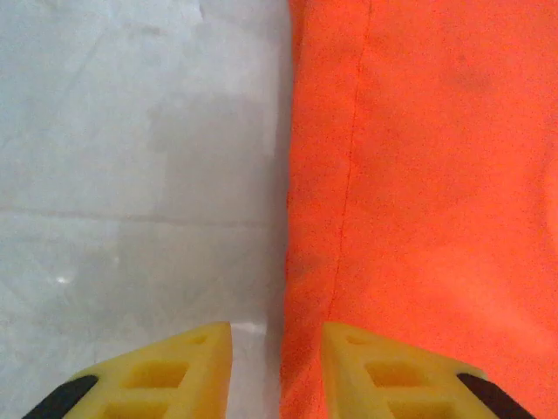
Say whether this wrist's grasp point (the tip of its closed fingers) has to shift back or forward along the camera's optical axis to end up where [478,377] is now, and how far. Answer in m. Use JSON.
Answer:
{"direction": "back", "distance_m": 0.030}

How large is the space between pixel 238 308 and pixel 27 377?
6.2cm

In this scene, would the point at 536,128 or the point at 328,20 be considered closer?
the point at 328,20

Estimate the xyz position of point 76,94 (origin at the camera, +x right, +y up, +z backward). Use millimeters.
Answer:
(-49, 29, -84)

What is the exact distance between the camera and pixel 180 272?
0.321 ft

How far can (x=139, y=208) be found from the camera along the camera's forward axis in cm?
9.2

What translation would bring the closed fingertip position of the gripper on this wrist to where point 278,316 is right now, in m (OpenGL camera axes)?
(0.001, 0.002, -0.014)

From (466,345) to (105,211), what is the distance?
5.05 inches

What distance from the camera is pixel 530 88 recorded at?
106 millimetres

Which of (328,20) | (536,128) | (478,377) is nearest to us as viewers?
(478,377)

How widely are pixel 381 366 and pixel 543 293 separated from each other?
9.4cm

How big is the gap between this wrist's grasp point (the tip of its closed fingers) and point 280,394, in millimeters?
24

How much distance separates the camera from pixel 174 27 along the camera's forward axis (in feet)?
0.278

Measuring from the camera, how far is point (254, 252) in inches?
3.96

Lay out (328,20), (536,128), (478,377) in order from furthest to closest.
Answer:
(536,128) → (328,20) → (478,377)

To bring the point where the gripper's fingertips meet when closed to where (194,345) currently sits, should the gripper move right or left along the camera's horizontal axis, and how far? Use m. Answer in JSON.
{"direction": "left", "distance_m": 0.019}

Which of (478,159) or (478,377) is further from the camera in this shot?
(478,159)

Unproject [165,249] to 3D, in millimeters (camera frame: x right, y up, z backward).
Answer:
(-30, -11, -96)

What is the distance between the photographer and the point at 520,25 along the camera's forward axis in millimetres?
101

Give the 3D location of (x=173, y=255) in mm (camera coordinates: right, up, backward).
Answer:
(-28, -13, -96)

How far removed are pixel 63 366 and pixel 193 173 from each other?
0.067 meters

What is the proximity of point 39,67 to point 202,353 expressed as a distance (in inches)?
3.02

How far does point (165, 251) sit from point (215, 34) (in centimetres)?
5.9

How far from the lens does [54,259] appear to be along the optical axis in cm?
9.1

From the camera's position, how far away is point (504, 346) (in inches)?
4.97

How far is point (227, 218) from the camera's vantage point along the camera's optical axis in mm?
97
